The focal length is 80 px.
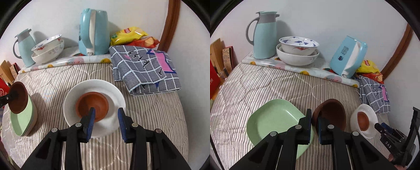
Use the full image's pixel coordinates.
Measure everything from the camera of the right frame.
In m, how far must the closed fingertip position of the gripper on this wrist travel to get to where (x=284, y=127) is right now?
0.103

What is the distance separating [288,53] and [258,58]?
0.562 ft

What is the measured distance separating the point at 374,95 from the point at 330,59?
32.7 centimetres

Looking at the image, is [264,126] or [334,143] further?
[264,126]

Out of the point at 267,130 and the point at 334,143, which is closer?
the point at 334,143

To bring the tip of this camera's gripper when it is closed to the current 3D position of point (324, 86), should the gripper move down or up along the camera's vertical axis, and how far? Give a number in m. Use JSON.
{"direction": "up", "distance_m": 0.053}

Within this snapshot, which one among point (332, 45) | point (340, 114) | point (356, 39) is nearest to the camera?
point (340, 114)

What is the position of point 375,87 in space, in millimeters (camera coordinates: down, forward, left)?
(-19, 335, -329)

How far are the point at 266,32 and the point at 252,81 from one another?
211mm

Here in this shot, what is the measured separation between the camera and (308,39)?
1.181ft

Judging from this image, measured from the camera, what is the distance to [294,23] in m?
0.297

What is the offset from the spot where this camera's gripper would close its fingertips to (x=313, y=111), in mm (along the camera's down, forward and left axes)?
(27, 111, 0)

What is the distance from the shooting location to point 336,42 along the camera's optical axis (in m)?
0.386

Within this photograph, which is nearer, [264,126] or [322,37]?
[264,126]

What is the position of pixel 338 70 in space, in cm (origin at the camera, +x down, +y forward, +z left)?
(-10.0, 36.2, -12.0)

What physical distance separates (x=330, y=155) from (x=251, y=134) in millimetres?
210

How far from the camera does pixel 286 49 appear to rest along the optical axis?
266 mm

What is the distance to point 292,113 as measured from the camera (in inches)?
7.60

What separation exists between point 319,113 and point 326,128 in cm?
3.0

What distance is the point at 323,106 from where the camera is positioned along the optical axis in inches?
4.52

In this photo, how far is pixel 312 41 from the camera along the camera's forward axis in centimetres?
35.2

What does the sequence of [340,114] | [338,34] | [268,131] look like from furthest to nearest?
[338,34] > [268,131] > [340,114]

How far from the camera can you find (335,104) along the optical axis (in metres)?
0.122

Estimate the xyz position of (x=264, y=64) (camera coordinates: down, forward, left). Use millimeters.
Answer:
(-111, 281, 208)

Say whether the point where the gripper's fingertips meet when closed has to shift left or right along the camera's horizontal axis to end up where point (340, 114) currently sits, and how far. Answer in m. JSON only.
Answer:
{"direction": "right", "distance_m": 0.045}

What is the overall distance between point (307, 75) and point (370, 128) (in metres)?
0.324

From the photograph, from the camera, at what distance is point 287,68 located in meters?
0.300
